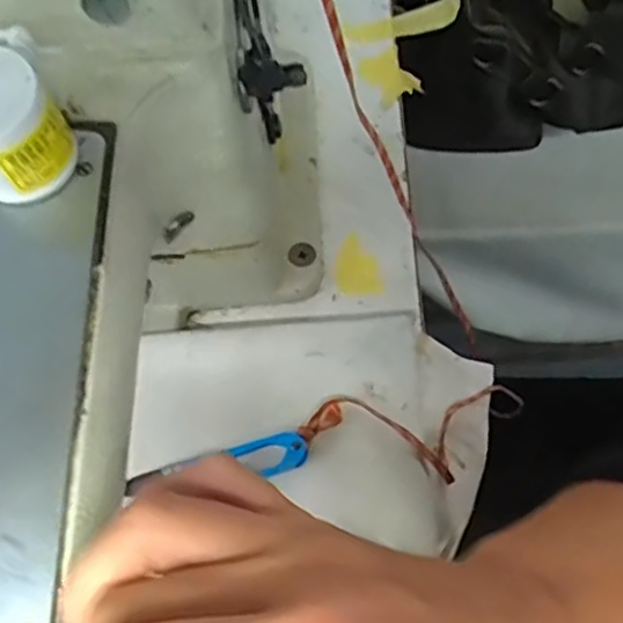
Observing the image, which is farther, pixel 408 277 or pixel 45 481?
pixel 408 277

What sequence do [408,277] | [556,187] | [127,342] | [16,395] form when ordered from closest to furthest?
1. [16,395]
2. [127,342]
3. [408,277]
4. [556,187]

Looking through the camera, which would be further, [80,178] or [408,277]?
[408,277]

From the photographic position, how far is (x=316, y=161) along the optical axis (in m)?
0.427

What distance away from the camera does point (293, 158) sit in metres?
0.422

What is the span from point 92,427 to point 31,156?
0.085m

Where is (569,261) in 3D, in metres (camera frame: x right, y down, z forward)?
(0.255, -0.050, 0.668)

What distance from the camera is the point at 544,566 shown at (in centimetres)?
20.1

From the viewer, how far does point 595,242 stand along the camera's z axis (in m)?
0.637

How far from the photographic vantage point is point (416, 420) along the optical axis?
34.2 cm

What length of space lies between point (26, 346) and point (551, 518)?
0.581 feet

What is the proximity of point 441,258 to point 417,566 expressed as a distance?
0.504 metres

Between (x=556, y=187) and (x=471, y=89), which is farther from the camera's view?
(x=556, y=187)

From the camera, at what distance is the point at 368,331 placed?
0.360m

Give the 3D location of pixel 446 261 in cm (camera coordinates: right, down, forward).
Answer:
(13.2, -4.8, 66.7)

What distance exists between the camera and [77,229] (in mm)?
237

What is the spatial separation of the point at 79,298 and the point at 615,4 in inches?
18.33

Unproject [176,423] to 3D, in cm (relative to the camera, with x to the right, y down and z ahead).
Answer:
(-6.6, 5.6, 34.7)

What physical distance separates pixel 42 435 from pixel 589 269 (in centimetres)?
60.8

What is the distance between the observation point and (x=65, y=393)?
0.216 m

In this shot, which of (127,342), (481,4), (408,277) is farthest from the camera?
(481,4)

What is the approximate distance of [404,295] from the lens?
0.395 metres

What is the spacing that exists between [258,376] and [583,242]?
41.6 cm
